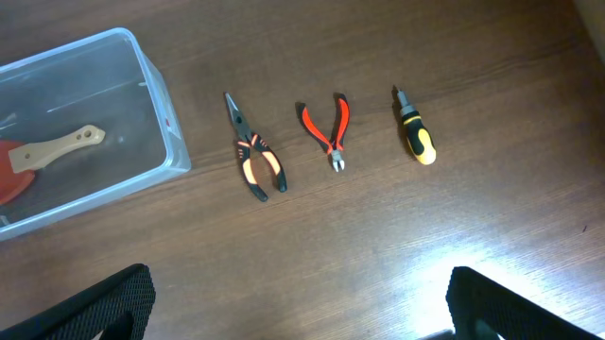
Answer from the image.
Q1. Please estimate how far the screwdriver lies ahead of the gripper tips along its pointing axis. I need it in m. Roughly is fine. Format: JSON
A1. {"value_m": 0.33}

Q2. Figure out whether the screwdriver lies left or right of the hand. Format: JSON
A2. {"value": "right"}

